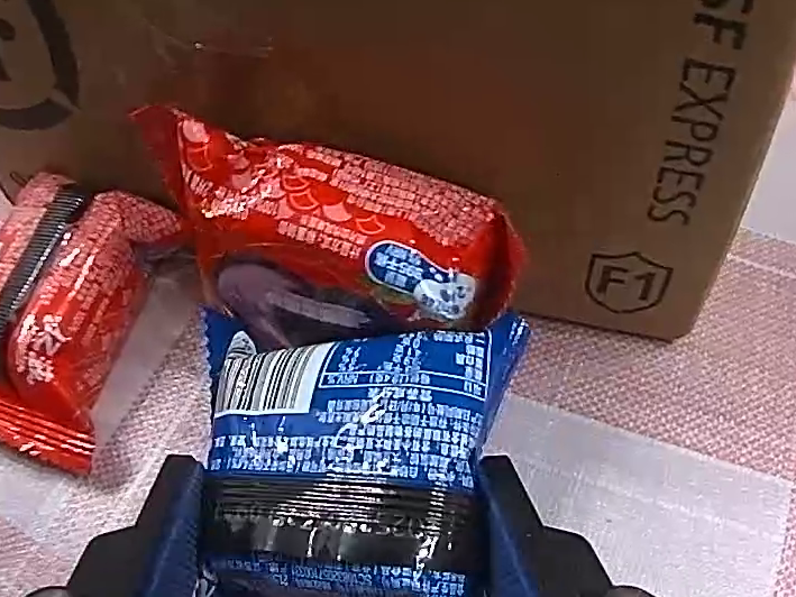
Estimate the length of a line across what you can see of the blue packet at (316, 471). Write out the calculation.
Real size ≈ 4.3 cm
Edge pixels: (208, 459), (475, 490)
Size in pixels = √((475 − 208)² + (490 − 459)²) = 269 px
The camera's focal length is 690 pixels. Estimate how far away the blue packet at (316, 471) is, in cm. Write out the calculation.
Depth = focal length × real size ÷ size in pixels = 690 × 4.3 ÷ 269 = 11.0 cm
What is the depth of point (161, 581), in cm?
8.1
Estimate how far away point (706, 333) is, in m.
0.147
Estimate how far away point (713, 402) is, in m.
0.136
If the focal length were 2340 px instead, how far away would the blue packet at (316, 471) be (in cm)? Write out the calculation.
Depth = focal length × real size ÷ size in pixels = 2340 × 4.3 ÷ 269 = 37.4 cm
